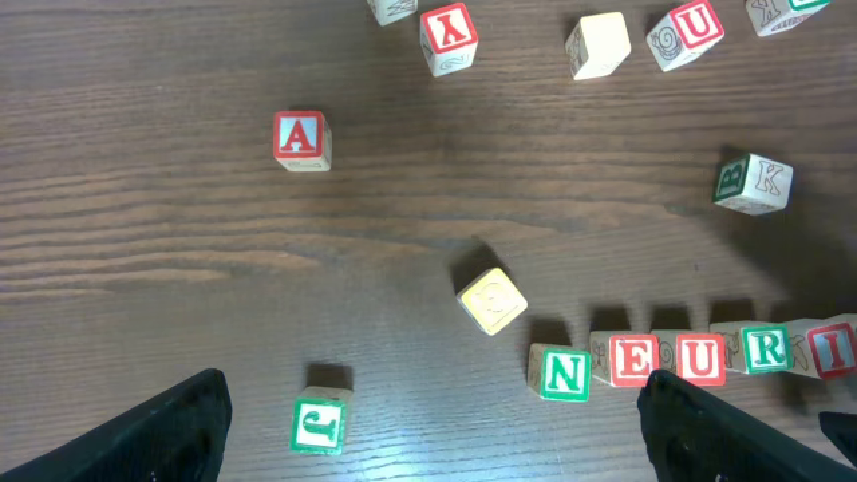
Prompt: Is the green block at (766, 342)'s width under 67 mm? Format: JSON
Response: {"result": true}

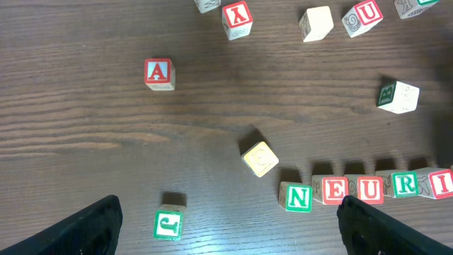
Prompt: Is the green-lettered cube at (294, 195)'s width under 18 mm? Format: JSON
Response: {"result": false}

